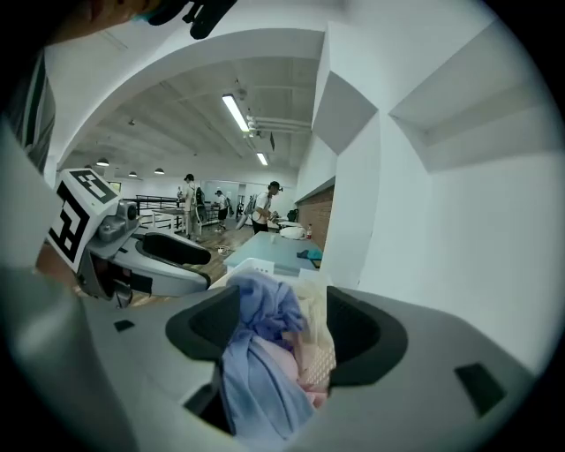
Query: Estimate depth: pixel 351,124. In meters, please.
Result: Close to 0.410 meters.
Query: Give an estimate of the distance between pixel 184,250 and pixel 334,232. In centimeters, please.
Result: Roughly 59.2 centimeters in a straight line.
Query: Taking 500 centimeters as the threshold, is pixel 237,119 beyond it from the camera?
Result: Nope
